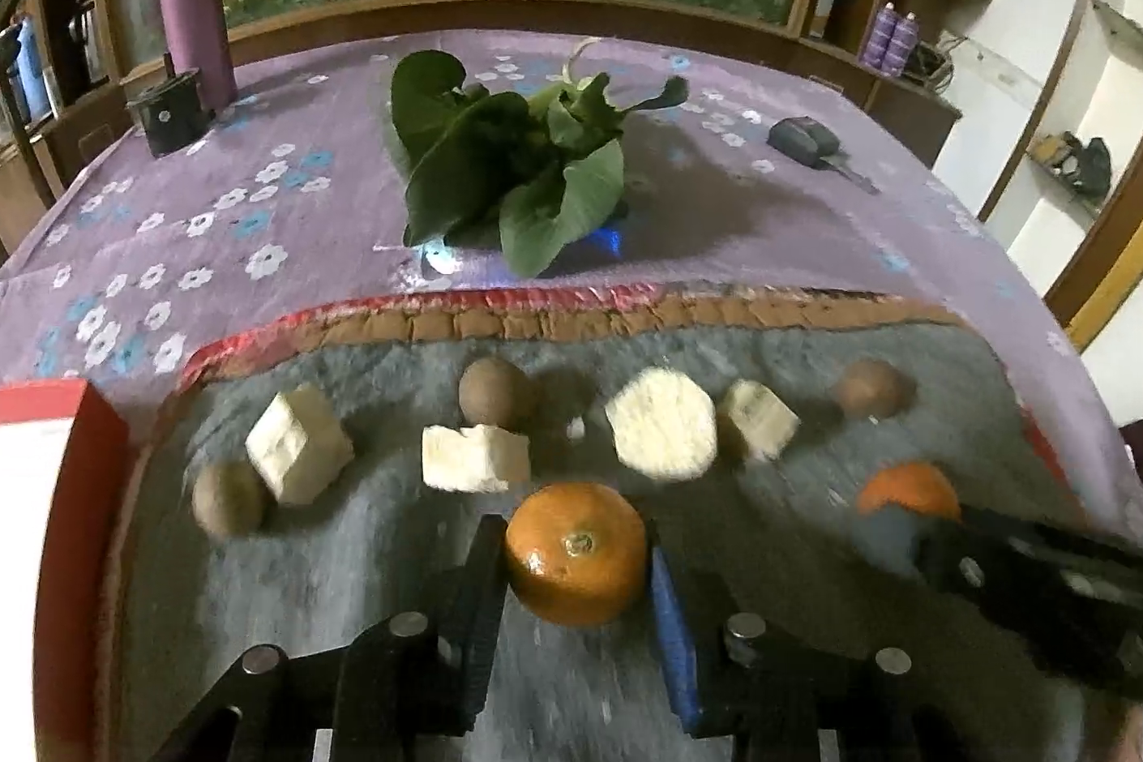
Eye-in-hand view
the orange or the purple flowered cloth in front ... The orange
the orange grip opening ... 3 cm
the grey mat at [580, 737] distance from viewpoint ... 11 cm
